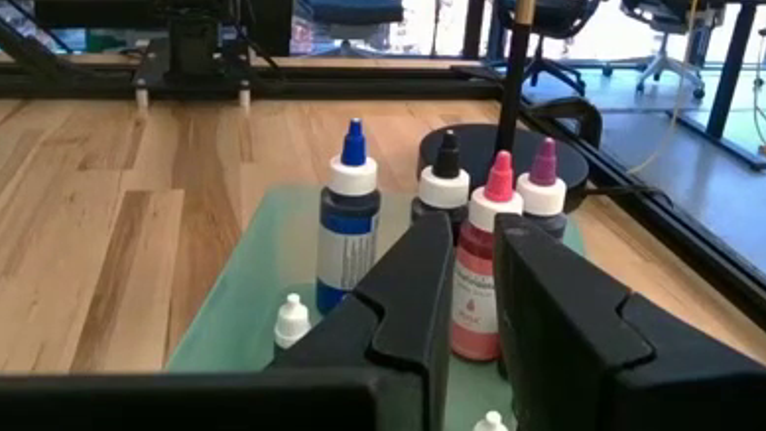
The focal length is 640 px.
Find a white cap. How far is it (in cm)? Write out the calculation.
Location: (294, 313)
Edges: (280, 347), (302, 303)
Size in pixels = sqrt((302 - 280)^2 + (347 - 303)^2) = 49 px
Physical size ≈ 2.4 cm
Distance from the camera = focal length * physical size / size in pixels = 640 * 2.4 / 49 = 31.3 cm
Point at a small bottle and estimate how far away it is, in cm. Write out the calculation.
Location: (442, 182)
Edges: (420, 177), (469, 191)
Size in pixels = sqrt((469 - 420)^2 + (191 - 177)^2) = 51 px
Physical size ≈ 2.8 cm
Distance from the camera = focal length * physical size / size in pixels = 640 * 2.8 / 51 = 35.1 cm
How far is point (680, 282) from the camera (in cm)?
45.5
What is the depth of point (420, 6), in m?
3.521
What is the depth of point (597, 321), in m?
0.068
